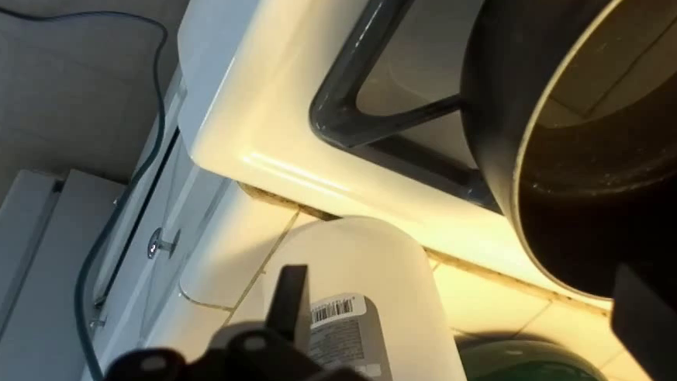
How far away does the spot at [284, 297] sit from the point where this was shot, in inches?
The camera is 5.3 inches from the spot at [284, 297].
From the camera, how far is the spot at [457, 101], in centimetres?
28.9 centimetres, roughly.
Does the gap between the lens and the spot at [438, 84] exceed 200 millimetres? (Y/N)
Y
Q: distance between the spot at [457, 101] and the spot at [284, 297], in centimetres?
Best guess: 18.5 centimetres.
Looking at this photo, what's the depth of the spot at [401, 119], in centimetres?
That's 29.6 centimetres.
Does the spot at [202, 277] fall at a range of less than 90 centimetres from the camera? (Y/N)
Y
